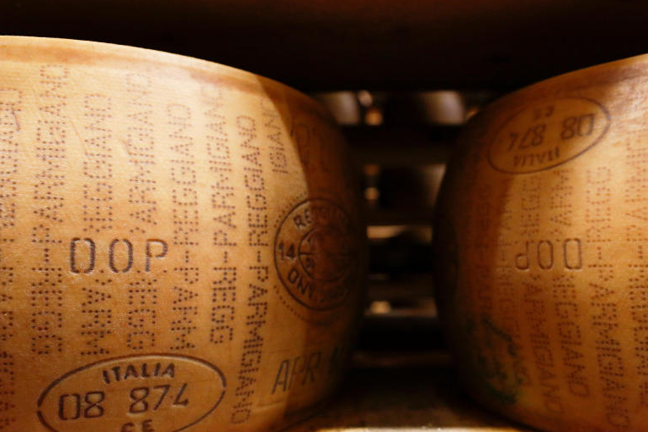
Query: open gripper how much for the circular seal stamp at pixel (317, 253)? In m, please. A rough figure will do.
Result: About 0.07m across.
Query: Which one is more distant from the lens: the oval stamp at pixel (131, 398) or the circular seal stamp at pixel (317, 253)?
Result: The circular seal stamp is the farther one.
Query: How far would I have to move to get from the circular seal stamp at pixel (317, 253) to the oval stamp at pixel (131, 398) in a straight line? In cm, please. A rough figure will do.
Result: About 13cm apart.
